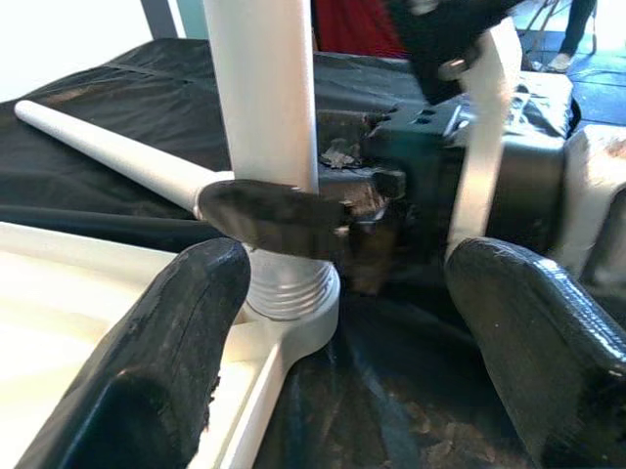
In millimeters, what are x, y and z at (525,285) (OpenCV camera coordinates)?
(38, 10, 71)

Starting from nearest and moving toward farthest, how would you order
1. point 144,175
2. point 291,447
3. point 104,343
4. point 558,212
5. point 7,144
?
1. point 104,343
2. point 558,212
3. point 291,447
4. point 144,175
5. point 7,144

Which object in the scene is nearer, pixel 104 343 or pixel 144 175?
pixel 104 343

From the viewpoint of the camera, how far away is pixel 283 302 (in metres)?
0.189

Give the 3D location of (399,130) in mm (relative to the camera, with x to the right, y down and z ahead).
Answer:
(29, -35, 136)

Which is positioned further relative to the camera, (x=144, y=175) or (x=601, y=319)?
(x=144, y=175)

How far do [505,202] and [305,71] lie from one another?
8.0 cm

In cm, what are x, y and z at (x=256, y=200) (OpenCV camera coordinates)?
(-2.1, -1.1, 14.0)

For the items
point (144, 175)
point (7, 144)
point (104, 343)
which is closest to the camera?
point (104, 343)

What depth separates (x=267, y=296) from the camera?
0.621 ft

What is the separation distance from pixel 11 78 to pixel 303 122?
0.567m

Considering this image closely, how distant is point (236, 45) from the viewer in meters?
0.125

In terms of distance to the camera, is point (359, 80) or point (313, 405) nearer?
point (313, 405)

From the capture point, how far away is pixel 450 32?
3.88 inches

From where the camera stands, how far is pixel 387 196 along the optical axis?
137 mm

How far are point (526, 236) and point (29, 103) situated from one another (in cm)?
59.4

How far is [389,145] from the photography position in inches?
5.43

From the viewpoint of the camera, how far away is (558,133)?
0.411 m

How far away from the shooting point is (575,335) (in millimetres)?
61

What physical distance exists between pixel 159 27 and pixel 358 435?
802 millimetres

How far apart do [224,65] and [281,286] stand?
9.8 cm

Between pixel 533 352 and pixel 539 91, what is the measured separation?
52.3 centimetres

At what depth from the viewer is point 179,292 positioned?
0.069m
